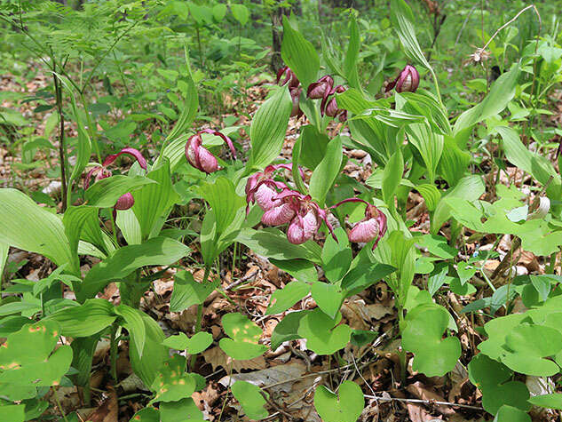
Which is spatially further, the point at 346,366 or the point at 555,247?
the point at 346,366

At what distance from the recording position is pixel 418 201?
2.53 metres

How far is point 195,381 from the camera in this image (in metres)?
1.35

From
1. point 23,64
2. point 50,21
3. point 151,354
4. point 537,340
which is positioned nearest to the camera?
point 537,340

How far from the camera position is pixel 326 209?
1.52 meters

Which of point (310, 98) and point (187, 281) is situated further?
point (310, 98)

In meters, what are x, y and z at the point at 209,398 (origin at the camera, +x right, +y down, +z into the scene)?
(-0.26, 0.70, 1.58)

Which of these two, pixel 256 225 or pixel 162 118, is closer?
pixel 256 225

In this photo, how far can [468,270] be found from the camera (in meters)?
1.41

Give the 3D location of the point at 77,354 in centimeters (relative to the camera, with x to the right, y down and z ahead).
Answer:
(-68, 48, 146)

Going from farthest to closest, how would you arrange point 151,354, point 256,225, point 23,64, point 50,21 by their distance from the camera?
point 23,64
point 50,21
point 256,225
point 151,354

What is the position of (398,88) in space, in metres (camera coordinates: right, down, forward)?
(0.56, -0.58, 1.99)

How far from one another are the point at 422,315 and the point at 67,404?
1285 millimetres

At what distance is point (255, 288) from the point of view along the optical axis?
2.06 m

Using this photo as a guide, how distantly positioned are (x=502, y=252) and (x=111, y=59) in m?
3.81

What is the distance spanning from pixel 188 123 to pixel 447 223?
1405mm

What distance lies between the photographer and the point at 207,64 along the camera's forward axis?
4230 mm

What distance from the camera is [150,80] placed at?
3.47 metres

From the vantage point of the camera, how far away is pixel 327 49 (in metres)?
2.02

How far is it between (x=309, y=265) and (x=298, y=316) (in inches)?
7.5

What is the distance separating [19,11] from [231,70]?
1.86 m

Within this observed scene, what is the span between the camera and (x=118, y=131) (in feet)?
8.01

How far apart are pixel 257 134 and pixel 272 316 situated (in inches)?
31.2
